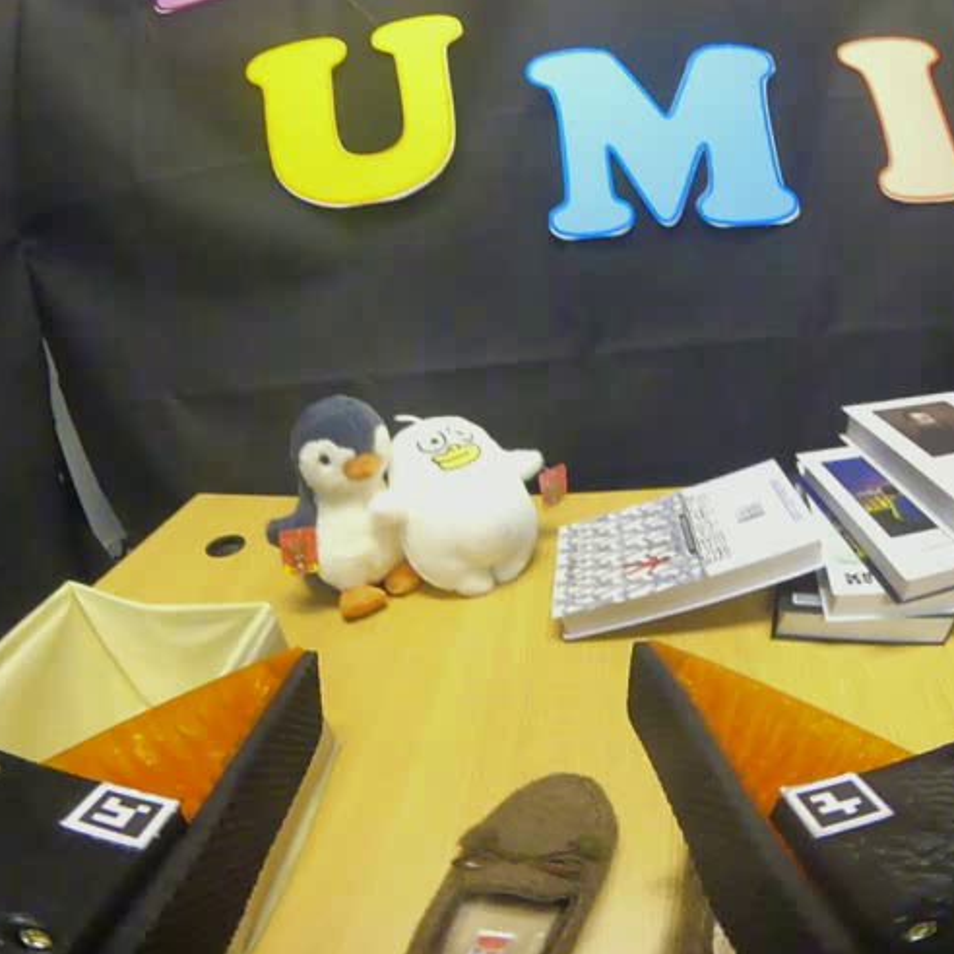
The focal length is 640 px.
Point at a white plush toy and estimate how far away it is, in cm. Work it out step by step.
Pixel: (460, 503)
Endpoints: (388, 484), (538, 529)
Span in the image = √((538 - 388)² + (529 - 484)²) = 157 px
Real span ≈ 15.7 cm
Depth = focal length × real span / span in the image = 640 × 15.7 / 157 = 64.0 cm
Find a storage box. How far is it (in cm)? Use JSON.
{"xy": [97, 658], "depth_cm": 38.1}
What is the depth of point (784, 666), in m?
0.43
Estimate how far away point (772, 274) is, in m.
0.77
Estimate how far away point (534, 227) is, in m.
0.80
